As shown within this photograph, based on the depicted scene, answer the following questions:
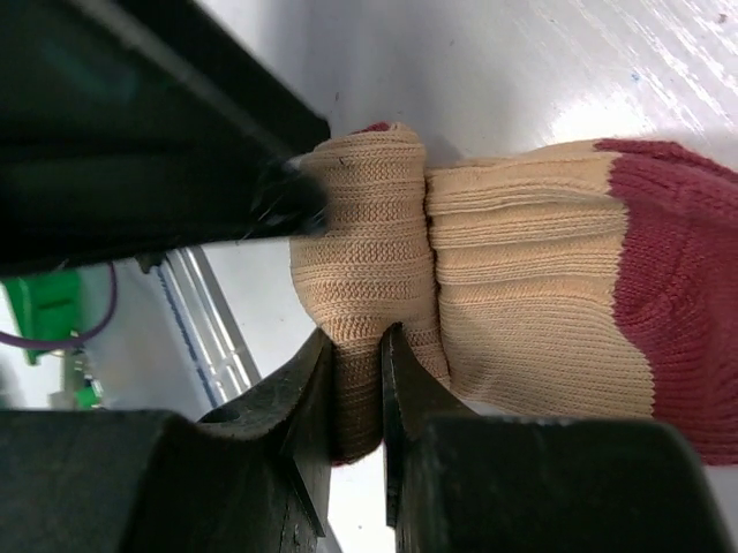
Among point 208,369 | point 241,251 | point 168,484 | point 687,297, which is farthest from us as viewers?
point 208,369

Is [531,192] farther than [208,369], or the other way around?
[208,369]

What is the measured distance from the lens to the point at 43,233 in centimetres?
9.6

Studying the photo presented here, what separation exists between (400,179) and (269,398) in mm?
63

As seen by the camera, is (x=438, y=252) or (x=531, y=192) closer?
(x=531, y=192)

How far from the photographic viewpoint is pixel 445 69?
0.429 ft

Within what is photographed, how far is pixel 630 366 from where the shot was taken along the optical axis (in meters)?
0.102

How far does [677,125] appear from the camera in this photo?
0.094 metres

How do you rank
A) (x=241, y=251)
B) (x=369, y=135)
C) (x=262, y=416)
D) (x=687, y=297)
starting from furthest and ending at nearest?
(x=241, y=251), (x=369, y=135), (x=687, y=297), (x=262, y=416)

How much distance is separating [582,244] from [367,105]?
0.295 feet

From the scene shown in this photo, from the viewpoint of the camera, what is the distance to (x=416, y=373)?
0.096m

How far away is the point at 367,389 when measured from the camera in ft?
0.390

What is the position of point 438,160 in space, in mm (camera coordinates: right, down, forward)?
(19, -35, 140)

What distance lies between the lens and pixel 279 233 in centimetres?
10.7

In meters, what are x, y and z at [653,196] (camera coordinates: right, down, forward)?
(0.055, -0.016, 0.090)

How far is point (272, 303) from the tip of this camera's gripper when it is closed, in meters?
0.103

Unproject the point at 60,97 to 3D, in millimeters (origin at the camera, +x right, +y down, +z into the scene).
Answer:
(-59, -33, 84)

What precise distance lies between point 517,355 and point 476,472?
9.3 centimetres

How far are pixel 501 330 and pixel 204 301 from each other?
0.239 m

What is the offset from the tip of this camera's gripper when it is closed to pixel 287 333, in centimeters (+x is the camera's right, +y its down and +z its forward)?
(-4.2, 1.2, 8.5)

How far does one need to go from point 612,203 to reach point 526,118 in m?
0.035

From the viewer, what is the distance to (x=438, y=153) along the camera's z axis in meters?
0.139

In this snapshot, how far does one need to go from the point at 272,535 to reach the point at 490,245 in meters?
0.082

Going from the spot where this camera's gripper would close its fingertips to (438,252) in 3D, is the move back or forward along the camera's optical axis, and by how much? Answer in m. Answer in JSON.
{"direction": "back", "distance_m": 0.021}

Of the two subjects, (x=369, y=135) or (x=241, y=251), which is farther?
(x=241, y=251)

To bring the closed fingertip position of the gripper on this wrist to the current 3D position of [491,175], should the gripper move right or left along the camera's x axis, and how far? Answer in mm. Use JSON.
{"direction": "right", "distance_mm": 33}

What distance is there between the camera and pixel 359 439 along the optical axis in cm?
11.6
